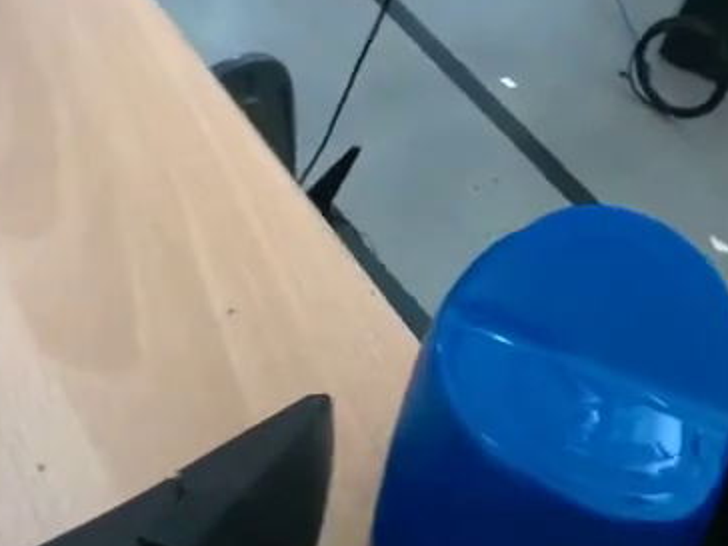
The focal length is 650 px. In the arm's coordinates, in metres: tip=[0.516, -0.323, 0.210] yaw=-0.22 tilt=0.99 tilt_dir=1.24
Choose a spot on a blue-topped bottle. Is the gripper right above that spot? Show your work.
Blue-topped bottle: at (581, 395)
Going straight down, the gripper lands at: (511, 418)
Offset right in the image ~ 0.000 m
Offset up in the image ~ -0.011 m (as if seen from straight overhead; perspective puts the point's pixel above the landing spot)
Image right, in the arm's axes = (cos(yaw), sin(yaw)) = (cos(-0.22), sin(-0.22)) = (0.976, -0.218)
Image up, in the arm's axes = (-sin(yaw), cos(yaw)) = (0.218, 0.976)
Move = offset right * image right + offset up * image up = 0.000 * (0.976, -0.218) + (-0.011) * (0.218, 0.976) = (-0.002, -0.011) m
New position = tip + move = (0.516, -0.323) + (-0.002, -0.011) = (0.514, -0.334) m
Length of the move = sqrt((-0.002)**2 + (-0.011)**2) = 0.011 m
Lined up (within 0.02 m)? 0.011 < 0.02, so yes
